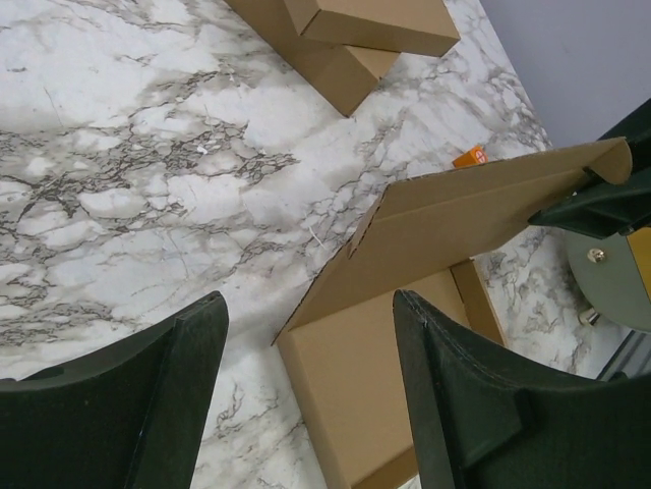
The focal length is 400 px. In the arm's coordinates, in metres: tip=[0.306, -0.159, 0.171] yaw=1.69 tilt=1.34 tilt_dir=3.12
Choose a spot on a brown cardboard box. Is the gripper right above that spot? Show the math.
Brown cardboard box: pixel (403, 25)
Where the gripper would land: (197, 359)
Gap right in the picture ≈ 0.125 m
Gap up in the picture ≈ 0.302 m
Picture right, in the arm's axes = (cos(yaw), sin(yaw)) = (cos(1.69), sin(1.69)) = (-0.119, 0.993)
Picture up, in the arm's axes = (-sin(yaw), cos(yaw)) = (-0.993, -0.119)
Move = gap right · picture right + gap up · picture up = 0.125 · (-0.119, 0.993) + 0.302 · (-0.993, -0.119) = (-0.315, 0.088) m
Goal = tip + move = (0.306, -0.159) + (-0.315, 0.088) = (-0.009, -0.071) m
Distance to move = √((-0.315)² + 0.088²) = 0.327 m
Lined up (within 0.02 m)? 0.327 ≥ 0.02, so no
